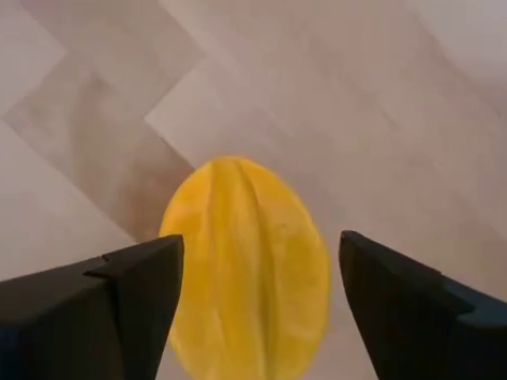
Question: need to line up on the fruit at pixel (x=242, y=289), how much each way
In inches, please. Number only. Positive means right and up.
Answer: -0.2, -0.8

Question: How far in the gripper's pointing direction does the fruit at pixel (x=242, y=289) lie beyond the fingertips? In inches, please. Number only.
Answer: 0.4

